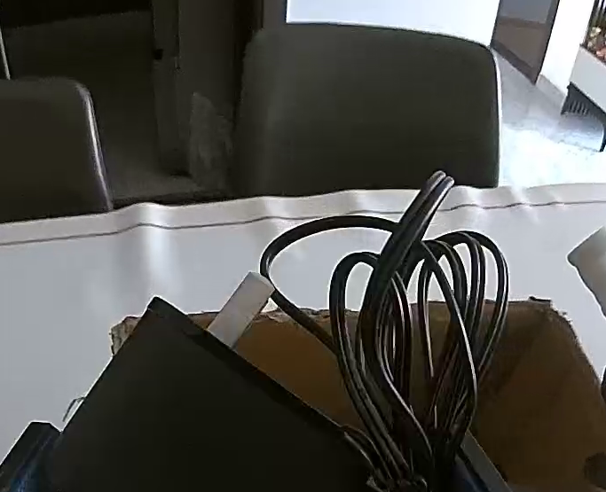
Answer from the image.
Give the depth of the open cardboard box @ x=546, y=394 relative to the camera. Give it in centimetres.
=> 28.3 cm or so.
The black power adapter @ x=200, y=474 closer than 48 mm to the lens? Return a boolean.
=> false
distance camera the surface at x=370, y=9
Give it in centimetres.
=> Around 128.6 cm.
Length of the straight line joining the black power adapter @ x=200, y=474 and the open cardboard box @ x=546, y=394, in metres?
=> Best guess: 0.256 m.
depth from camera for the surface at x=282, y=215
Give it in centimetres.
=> Somewhere near 54.7 cm.
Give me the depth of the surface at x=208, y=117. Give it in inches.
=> Approximately 61.3 in.
